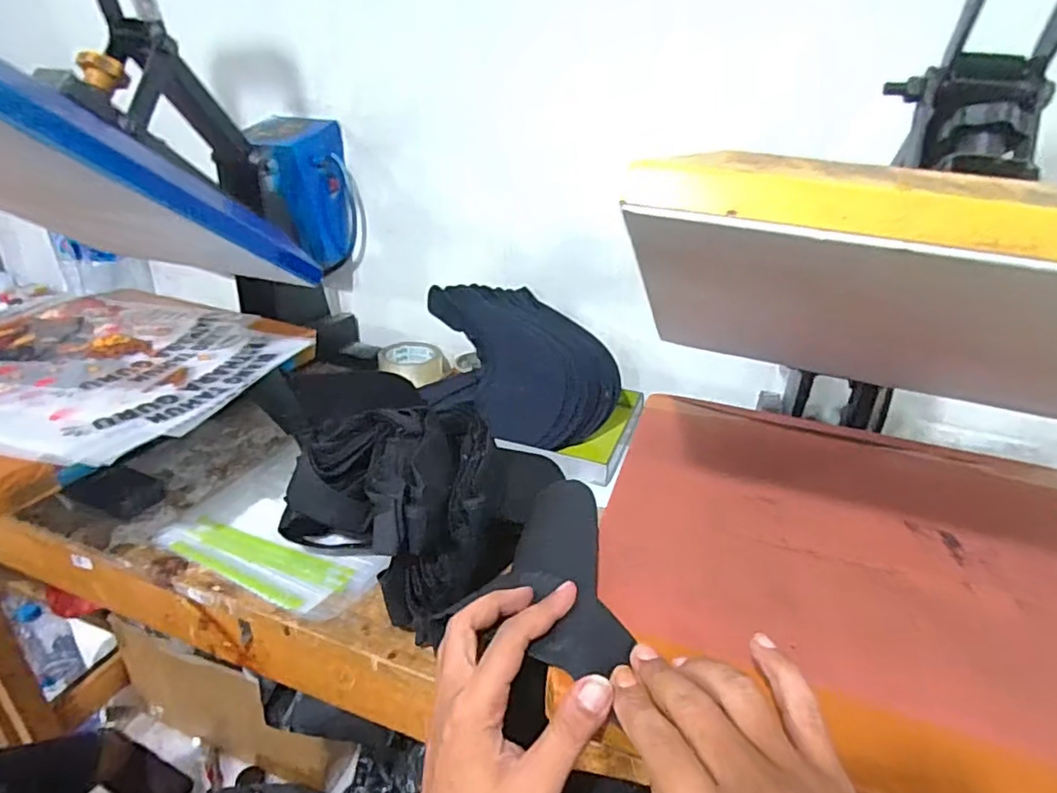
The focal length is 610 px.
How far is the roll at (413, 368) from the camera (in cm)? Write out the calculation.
Edge pixels: (384, 347), (445, 376)
Real size ≈ 11.1 cm
Size in the image = √((445 − 384)² + (376 − 347)²) = 68 px
Distance = focal length × real size / size in the image = 610 × 11.1 / 68 = 99.6 cm
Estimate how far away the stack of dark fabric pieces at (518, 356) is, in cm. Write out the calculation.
Edge pixels: (426, 302), (616, 407)
Real size ≈ 29.6 cm
Size in the image = √((616 − 426)² + (407 − 302)²) = 217 px
Distance = focal length × real size / size in the image = 610 × 29.6 / 217 = 83.2 cm
